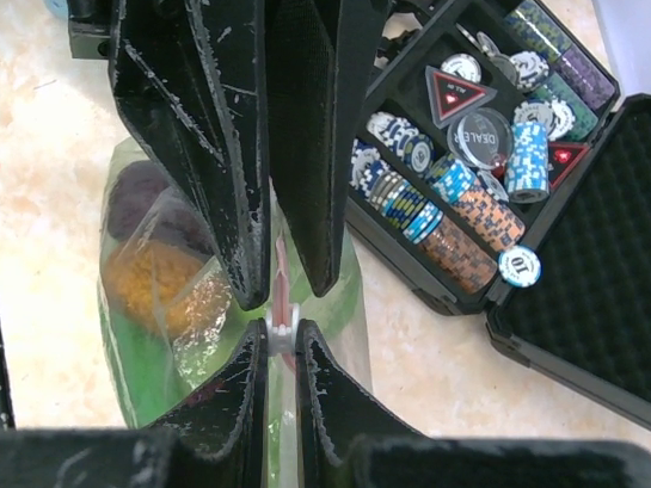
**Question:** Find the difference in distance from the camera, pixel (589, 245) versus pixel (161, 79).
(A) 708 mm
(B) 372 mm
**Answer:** B

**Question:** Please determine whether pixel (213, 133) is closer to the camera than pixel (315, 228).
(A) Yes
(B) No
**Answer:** A

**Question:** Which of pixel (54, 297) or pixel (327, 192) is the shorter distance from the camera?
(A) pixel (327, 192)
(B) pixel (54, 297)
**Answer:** A

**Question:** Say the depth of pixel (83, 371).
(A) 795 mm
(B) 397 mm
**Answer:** B

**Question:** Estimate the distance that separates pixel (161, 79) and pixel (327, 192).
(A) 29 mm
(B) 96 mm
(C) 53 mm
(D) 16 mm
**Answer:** C

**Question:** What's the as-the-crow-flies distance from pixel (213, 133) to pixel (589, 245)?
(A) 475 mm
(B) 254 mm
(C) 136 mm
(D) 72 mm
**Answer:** A

